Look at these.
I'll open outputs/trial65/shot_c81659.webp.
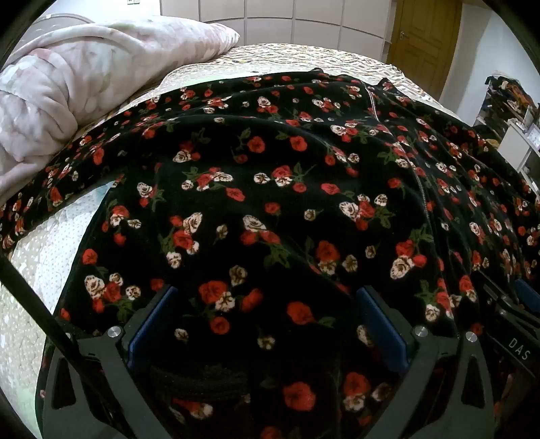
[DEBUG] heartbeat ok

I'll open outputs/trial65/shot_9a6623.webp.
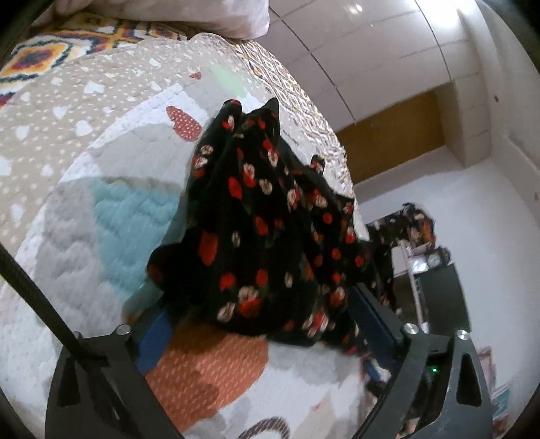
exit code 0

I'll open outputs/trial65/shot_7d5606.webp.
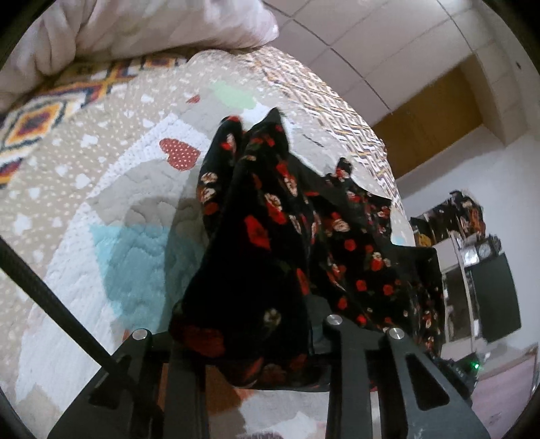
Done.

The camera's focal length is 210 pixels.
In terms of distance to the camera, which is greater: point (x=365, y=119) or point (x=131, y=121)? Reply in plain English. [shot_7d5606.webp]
Point (x=365, y=119), by depth.
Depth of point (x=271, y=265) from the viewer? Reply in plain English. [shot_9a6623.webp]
Somewhere near 130mm.
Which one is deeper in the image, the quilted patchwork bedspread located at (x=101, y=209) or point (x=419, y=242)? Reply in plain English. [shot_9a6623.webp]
Point (x=419, y=242) sits farther back.
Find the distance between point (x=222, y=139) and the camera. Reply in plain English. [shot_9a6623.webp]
Somewhere near 176mm.
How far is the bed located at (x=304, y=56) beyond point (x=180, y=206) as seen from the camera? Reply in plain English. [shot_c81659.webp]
About 500mm.
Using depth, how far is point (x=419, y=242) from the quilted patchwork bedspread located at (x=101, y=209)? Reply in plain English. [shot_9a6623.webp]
Straight line: 2457mm.
